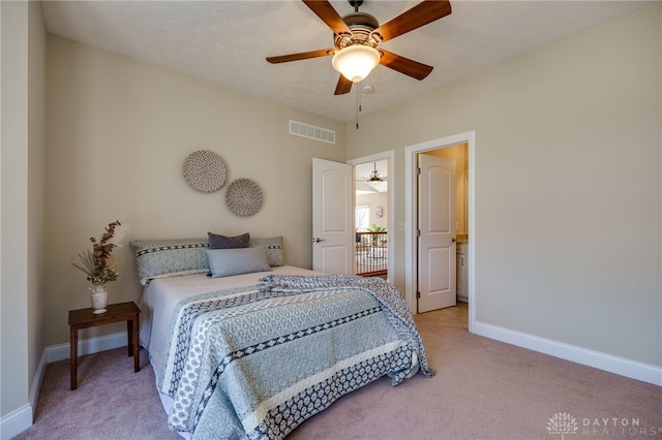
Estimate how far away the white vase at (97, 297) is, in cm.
230.5
